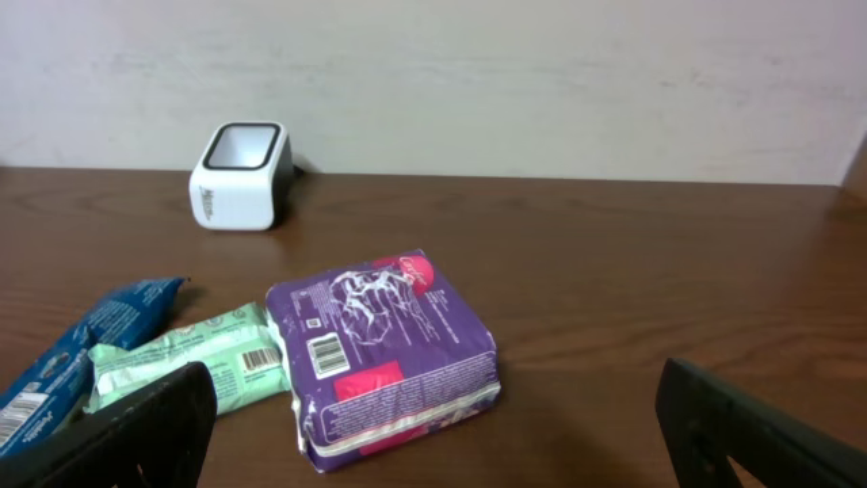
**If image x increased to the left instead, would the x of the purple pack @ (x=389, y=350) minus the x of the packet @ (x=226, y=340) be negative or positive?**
Negative

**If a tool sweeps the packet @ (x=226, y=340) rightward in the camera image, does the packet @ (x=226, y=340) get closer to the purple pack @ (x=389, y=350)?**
Yes

